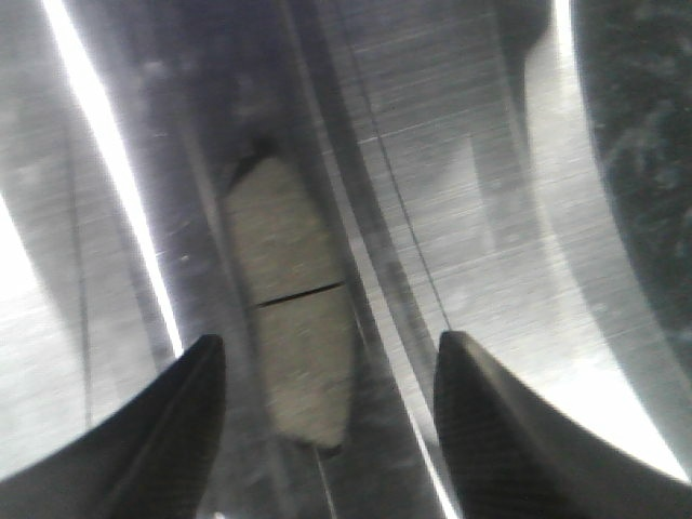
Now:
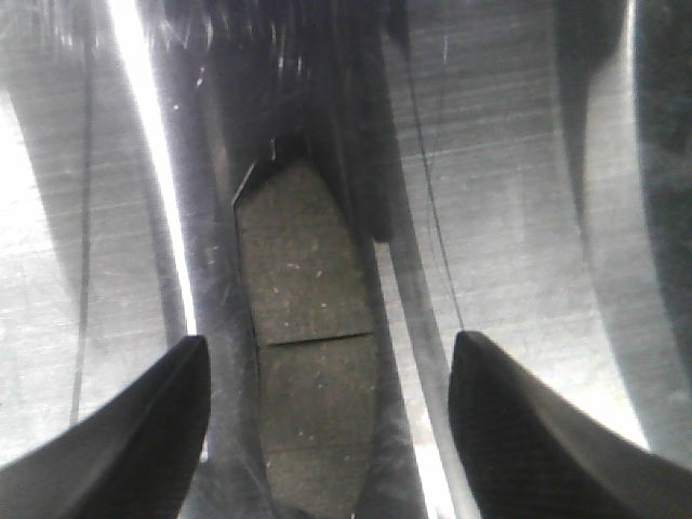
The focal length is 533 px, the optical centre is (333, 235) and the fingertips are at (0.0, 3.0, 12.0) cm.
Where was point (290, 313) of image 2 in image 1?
[273, 275]
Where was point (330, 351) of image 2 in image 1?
[310, 303]
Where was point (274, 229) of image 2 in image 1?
[253, 210]
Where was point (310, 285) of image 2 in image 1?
[288, 251]
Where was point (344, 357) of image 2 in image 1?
[322, 306]
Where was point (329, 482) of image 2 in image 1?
[320, 414]
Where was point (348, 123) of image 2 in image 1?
[306, 122]
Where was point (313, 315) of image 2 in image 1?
[292, 274]
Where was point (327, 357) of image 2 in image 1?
[308, 308]
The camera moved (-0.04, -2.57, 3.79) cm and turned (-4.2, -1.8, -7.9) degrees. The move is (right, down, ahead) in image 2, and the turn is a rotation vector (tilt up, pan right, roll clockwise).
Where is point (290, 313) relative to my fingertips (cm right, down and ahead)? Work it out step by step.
In image 1: (273, 275)
Lens distortion: small
Corrected for the turn = (273, 275) rotated by (4.2, 1.8, 7.9) degrees = (288, 228)
Parallax in y = 228 - 313 = -85 px
Pixels from centre = 228 - 235 = -7 px
Depth = (focal length * move down - pixels from centre * move ahead) / parallax = (533 * (-2.57) - (-7) * 3.79) / (-85) = (-1369.81 - (-26.53)) / (-85) = -1343.28 / (-85) = 15.8 cm
Right of the camera = (x - centre x) * depth / focal length = (290 - 333) * 15.8 / 533 = -1.3 cm
Down from the camera = (y - centre y) * depth / focal length = (313 - 235) * 15.8 / 533 = 2.3 cm
From the fingertips = (right, down, depth) - fingertips = (-1.3, 2.3, 15.8) - (0.0, 3.0, 12.0) = (-1.3, -0.7, 3.8) cm
Between the fingers? no
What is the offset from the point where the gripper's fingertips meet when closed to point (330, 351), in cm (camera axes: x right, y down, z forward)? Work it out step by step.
In image 1: (310, 303)
Lens distortion: small
Corrected for the turn = (310, 303) rotated by (4.2, 1.8, 7.9) degrees = (320, 261)
Parallax in y = 261 - 351 = -90 px
Pixels from centre = 261 - 235 = 26 px
Depth = (focal length * move down - pixels from centre * move ahead) / parallax = (533 * (-2.57) - 26 * 3.79) / (-90) = (-1369.81 - 98.54) / (-90) = -1468.35 / (-90) = 16.3 cm
Right of the camera = (x - centre x) * depth / focal length = (330 - 333) * 16.3 / 533 = -0.1 cm
Down from the camera = (y - centre y) * depth / focal length = (351 - 235) * 16.3 / 533 = 3.5 cm
From the fingertips = (right, down, depth) - fingertips = (-0.1, 3.5, 16.3) - (0.0, 3.0, 12.0) = (-0.1, 0.5, 4.3) cm
Between the fingers? no
